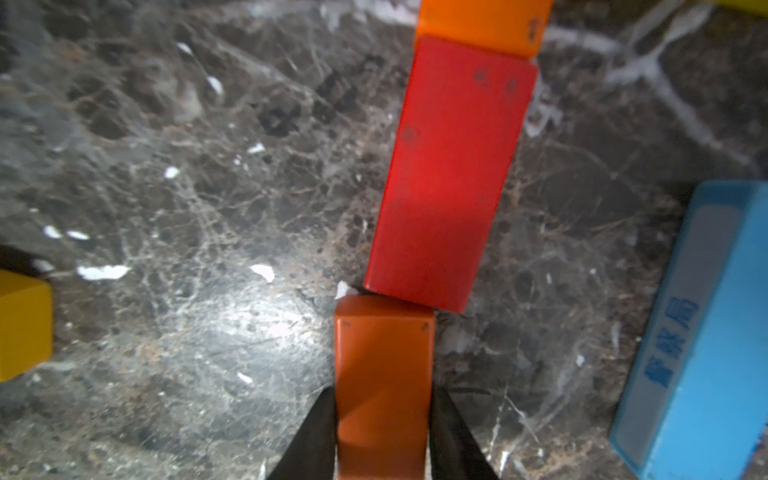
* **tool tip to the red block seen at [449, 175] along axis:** 0.6 centimetres
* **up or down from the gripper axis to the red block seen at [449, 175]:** up
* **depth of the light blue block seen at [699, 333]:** 7.4 centimetres
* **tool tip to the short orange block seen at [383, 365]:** 2.3 centimetres
